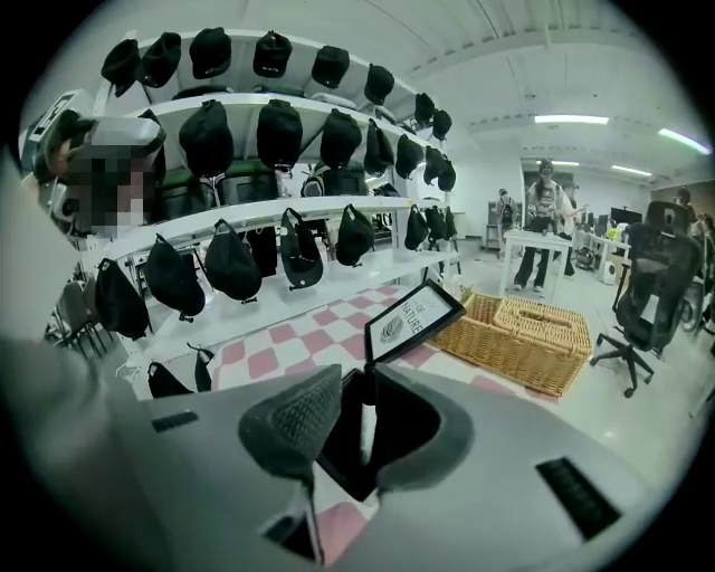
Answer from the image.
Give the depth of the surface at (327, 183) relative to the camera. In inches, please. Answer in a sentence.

The distance between the lens and the surface at (327, 183) is 29in.

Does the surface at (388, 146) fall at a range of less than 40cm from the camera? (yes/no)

no

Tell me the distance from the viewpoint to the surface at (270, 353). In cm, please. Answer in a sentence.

From where the picture was taken, the surface at (270, 353) is about 36cm away.

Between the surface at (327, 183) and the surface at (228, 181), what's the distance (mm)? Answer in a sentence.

The Euclidean distance from the surface at (327, 183) to the surface at (228, 181) measures 438mm.

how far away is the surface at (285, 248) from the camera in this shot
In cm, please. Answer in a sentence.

The surface at (285, 248) is at a depth of 52cm.

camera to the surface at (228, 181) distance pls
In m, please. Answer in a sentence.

From the lens, the surface at (228, 181) is about 0.52m away.

